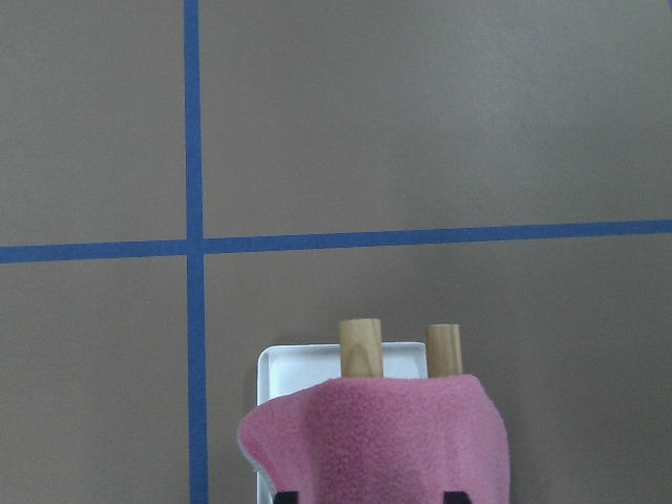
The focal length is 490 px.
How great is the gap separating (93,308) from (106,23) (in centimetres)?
19.7

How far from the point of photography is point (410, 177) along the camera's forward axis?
0.338 meters

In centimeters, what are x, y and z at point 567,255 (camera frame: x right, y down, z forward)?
(16.1, 0.1, 34.0)

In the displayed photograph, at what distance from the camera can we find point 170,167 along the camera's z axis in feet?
1.038

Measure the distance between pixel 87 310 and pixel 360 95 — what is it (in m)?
0.228

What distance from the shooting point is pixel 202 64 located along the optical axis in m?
0.338

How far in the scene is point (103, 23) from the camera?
1.100ft

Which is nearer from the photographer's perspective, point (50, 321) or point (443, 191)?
point (50, 321)

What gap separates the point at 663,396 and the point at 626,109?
21.5 cm

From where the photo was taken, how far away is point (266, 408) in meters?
0.175

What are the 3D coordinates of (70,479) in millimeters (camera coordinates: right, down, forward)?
(-145, 122, 265)

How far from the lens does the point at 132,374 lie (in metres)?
0.282

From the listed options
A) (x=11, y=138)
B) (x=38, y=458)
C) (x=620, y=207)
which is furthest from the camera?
(x=620, y=207)

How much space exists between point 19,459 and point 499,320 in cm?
29.3

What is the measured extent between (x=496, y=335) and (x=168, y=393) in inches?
8.12

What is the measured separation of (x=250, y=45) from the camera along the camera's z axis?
1.138 ft

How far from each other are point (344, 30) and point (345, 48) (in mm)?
15

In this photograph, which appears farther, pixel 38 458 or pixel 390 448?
pixel 38 458

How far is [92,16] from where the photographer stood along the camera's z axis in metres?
0.336

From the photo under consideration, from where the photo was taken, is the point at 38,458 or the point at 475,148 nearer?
the point at 38,458

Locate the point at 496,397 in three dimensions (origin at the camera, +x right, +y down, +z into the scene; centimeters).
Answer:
(10.1, 9.0, 30.8)

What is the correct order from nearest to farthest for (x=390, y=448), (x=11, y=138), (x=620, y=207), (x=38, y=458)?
1. (x=390, y=448)
2. (x=38, y=458)
3. (x=11, y=138)
4. (x=620, y=207)

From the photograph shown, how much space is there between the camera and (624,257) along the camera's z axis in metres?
0.346
